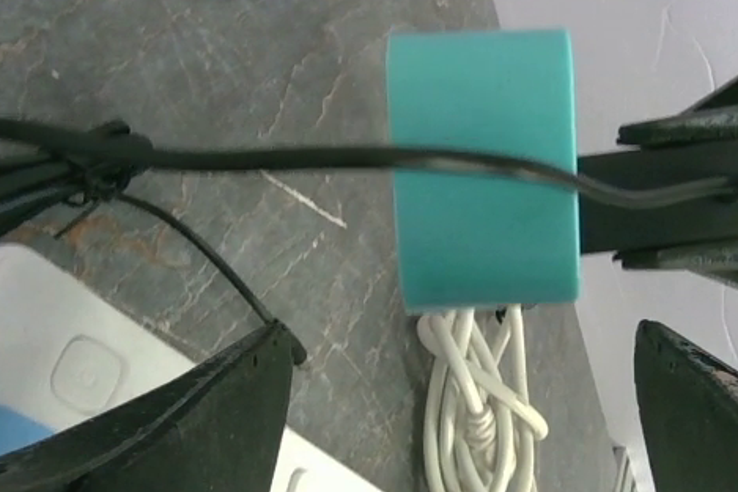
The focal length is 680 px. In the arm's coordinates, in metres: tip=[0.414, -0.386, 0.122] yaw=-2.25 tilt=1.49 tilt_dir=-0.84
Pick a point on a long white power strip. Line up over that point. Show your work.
Long white power strip: pixel (0, 356)
Where the gripper would land: (117, 406)
Error right in the image ≈ -0.051 m
Error up in the image ≈ -0.008 m (as if seen from straight overhead; perspective puts the point's pixel above the landing spot)
Image right, in the arm's axes = (cos(yaw), sin(yaw)) = (cos(-2.25), sin(-2.25)) = (-0.628, -0.778)
Image up, in the arm's axes = (-sin(yaw), cos(yaw)) = (0.778, -0.628)
Move = error right × image right + error up × image up = -0.051 × (-0.628, -0.778) + (-0.008) × (0.778, -0.628) = (0.026, 0.045) m
Goal = tip + move = (0.414, -0.386) + (0.026, 0.045) = (0.440, -0.341) m
Distance to move = √(0.026² + 0.045²) = 0.052 m
Lined up before moving (within 0.02 m)? 0.052 ≥ 0.02, so no
